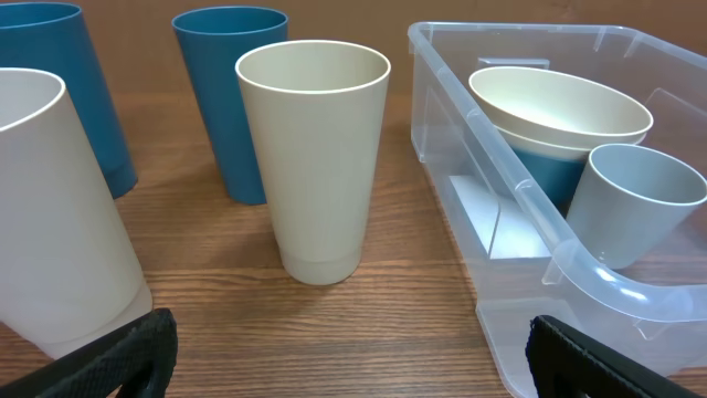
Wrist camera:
- the surface at (571, 60) z-depth: 17 inches
- depth separation the surface at (378, 351) to the surface at (614, 265): 2 inches
- measured depth of the surface at (280, 324): 10 inches
